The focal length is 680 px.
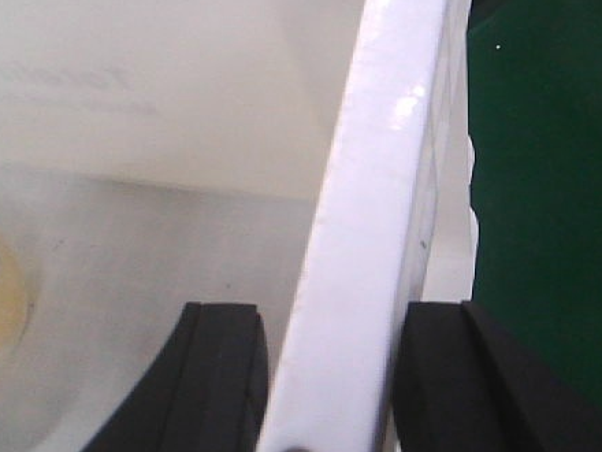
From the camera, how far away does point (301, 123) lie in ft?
0.913

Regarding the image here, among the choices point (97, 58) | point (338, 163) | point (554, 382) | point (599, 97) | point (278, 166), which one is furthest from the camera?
point (599, 97)

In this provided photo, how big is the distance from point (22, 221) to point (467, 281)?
0.803ft

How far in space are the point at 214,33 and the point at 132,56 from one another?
47mm

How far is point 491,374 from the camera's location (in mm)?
93

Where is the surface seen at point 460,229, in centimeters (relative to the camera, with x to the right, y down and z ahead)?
(7.2, 0.2, 30.3)

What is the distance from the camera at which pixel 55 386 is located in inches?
13.29

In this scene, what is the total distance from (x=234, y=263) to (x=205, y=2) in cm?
17.3

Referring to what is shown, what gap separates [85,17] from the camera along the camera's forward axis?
9.23 inches

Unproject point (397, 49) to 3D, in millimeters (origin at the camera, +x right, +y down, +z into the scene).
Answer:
(16, -29, 109)

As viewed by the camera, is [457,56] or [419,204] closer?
[419,204]

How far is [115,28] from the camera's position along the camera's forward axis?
0.234 m

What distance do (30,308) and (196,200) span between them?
0.099 metres

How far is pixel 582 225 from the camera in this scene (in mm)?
379

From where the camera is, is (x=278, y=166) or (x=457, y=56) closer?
(x=457, y=56)

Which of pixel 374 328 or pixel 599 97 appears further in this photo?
pixel 599 97

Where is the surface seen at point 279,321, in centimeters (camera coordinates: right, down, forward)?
(-1.0, 4.7, 33.8)

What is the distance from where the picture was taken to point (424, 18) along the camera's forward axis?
11.2 cm

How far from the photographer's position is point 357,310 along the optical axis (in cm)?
9.8

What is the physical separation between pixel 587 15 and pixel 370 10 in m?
0.387

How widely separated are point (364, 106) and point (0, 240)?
253mm

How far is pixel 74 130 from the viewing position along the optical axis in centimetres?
33.8

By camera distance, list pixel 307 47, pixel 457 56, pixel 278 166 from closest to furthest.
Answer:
pixel 457 56 < pixel 307 47 < pixel 278 166
